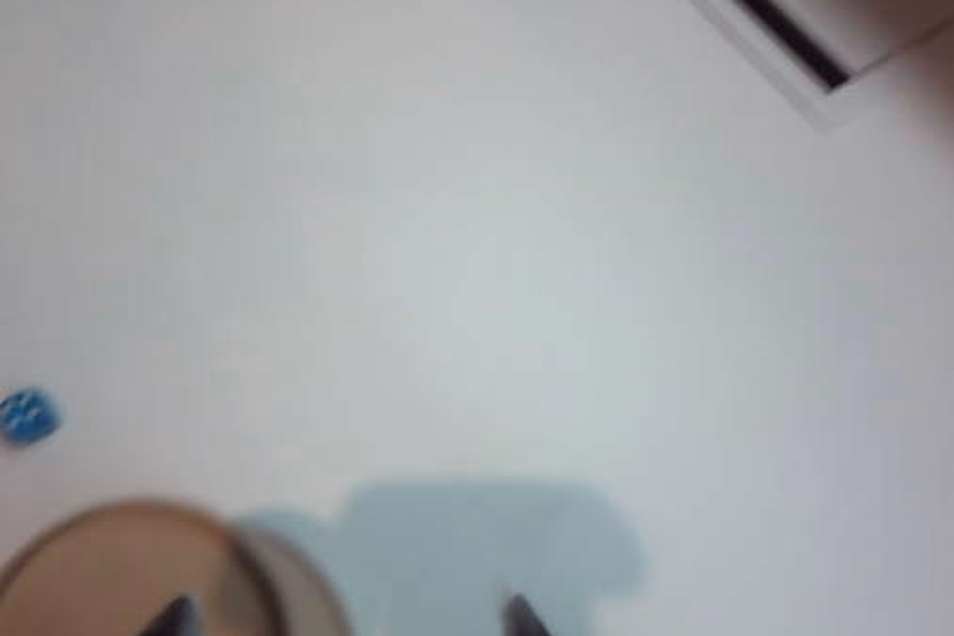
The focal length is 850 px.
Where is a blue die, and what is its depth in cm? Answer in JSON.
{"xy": [27, 416], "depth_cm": 23.4}
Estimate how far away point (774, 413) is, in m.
0.268
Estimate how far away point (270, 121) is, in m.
0.300
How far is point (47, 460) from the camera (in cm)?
24.2
